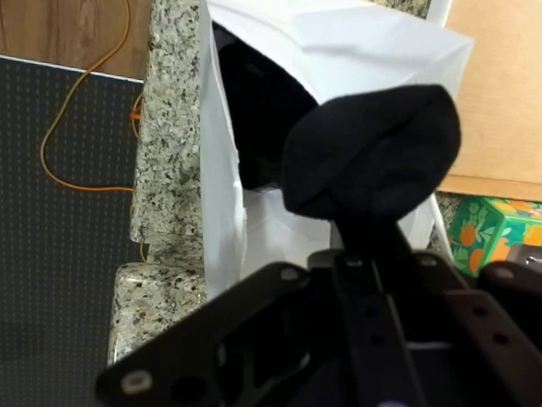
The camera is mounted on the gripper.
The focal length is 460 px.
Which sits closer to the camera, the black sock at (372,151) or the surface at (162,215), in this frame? black sock at (372,151)
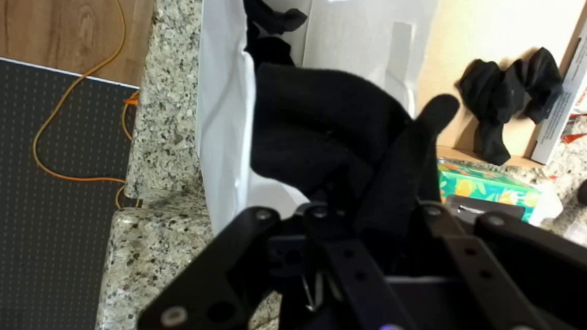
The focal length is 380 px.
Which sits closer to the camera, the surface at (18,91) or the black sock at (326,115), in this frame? black sock at (326,115)
